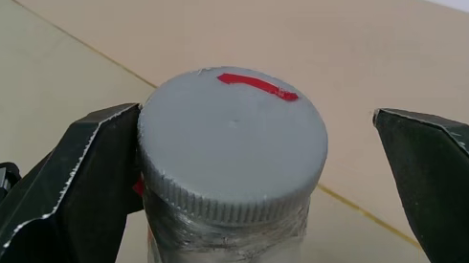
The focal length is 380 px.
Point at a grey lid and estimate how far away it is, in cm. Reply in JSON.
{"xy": [232, 141], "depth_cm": 8.0}
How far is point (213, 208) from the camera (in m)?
0.069
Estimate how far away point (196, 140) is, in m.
0.080
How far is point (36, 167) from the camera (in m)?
0.064
